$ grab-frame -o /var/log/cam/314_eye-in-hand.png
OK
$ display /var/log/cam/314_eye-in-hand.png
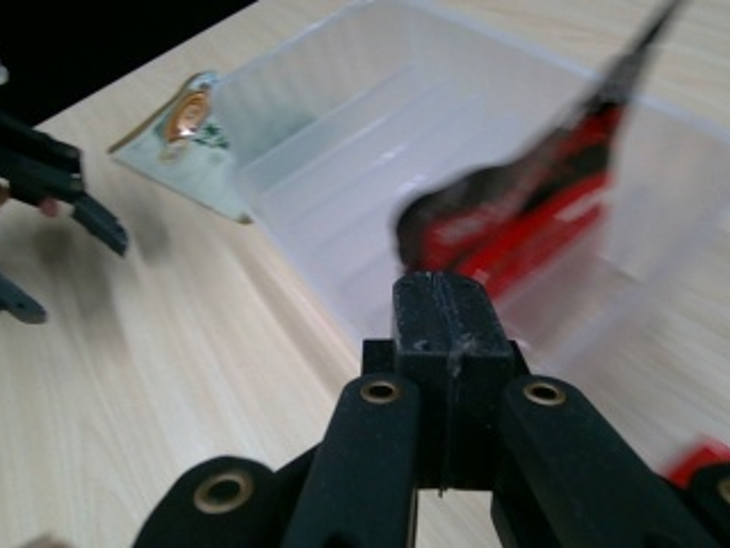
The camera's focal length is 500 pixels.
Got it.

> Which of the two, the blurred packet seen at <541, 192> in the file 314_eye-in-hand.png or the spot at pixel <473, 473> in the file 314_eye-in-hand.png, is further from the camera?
The farther one is the blurred packet seen at <541, 192> in the file 314_eye-in-hand.png.
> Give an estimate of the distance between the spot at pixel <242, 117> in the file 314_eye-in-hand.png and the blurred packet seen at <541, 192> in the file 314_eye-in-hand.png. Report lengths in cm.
19.0 cm or so.
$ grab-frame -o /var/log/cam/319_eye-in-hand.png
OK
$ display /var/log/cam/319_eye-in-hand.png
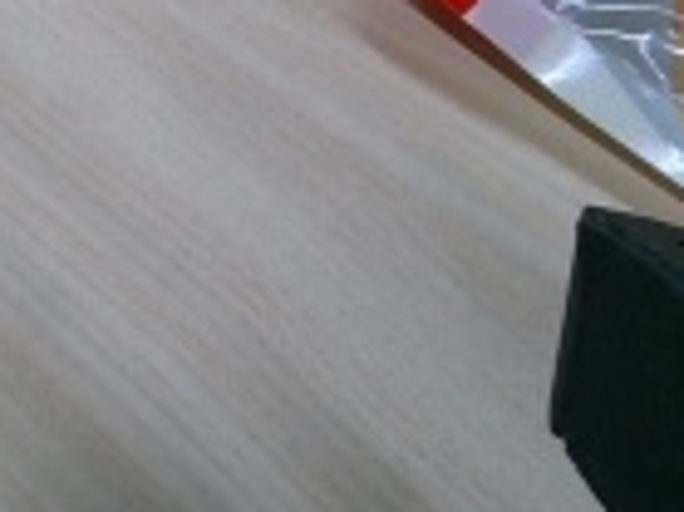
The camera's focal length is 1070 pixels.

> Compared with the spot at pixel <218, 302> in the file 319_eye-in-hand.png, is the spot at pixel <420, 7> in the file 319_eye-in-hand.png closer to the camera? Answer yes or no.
no
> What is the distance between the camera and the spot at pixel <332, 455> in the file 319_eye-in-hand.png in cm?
Depth: 13.6 cm.
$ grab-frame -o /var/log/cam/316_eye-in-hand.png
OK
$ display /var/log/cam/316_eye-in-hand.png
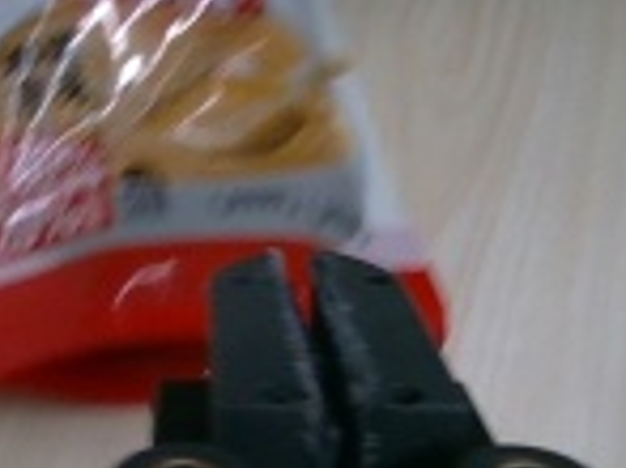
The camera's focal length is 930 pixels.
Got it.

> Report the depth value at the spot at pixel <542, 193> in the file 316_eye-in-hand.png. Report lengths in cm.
The depth is 21.9 cm.
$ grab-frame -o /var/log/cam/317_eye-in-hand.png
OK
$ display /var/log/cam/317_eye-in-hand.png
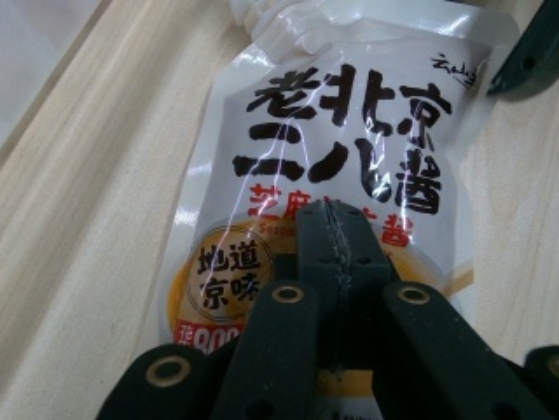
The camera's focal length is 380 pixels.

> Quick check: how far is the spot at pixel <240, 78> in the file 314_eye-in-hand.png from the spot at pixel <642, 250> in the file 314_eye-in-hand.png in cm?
Looks like 23.0 cm.
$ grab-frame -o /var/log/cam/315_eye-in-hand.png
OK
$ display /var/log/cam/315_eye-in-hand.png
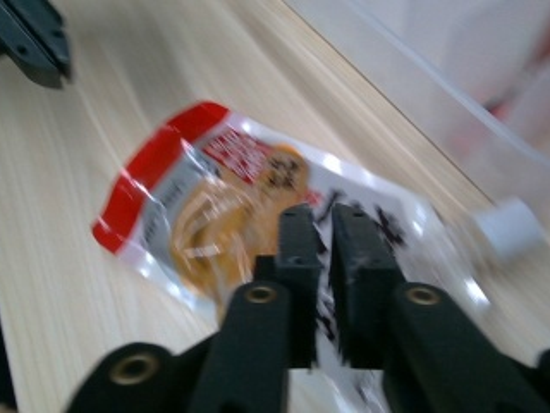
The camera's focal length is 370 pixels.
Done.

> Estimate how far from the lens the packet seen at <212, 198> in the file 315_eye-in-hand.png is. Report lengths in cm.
16.7 cm, roughly.
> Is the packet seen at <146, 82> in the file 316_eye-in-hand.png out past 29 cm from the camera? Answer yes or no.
no
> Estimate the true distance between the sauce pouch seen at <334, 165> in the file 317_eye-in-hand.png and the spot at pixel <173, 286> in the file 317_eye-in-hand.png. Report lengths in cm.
approx 5.4 cm
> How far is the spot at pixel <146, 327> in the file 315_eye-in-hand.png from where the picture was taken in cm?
Maybe 16.5 cm.
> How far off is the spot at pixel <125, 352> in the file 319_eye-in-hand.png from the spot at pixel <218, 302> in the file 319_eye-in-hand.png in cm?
Estimated: 1.4 cm.
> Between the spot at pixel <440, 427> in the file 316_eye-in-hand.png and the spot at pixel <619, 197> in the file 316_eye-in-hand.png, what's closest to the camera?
the spot at pixel <440, 427> in the file 316_eye-in-hand.png
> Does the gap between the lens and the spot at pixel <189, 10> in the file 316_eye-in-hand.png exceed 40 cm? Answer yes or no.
no
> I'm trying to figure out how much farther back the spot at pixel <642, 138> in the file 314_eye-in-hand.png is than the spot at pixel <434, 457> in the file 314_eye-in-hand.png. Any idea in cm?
About 12.2 cm further away.
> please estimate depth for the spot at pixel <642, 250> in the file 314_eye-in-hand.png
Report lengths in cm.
It's about 23.2 cm away.
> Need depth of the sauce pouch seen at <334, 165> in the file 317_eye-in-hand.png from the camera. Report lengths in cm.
9.9 cm.
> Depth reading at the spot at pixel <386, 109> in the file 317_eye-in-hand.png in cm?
Looks like 10.1 cm.
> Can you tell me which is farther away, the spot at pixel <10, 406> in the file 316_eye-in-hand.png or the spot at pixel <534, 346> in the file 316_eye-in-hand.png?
The spot at pixel <534, 346> in the file 316_eye-in-hand.png is the more distant one.
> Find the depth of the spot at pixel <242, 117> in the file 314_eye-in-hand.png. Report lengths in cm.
Roughly 29.2 cm.
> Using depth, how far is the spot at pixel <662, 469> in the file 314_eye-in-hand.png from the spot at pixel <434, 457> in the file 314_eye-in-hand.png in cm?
That's roughly 16.9 cm.
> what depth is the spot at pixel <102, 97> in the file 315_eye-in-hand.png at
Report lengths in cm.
The depth is 23.2 cm.
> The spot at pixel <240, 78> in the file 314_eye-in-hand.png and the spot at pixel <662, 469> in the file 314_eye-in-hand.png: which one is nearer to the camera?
The spot at pixel <662, 469> in the file 314_eye-in-hand.png sits closer.
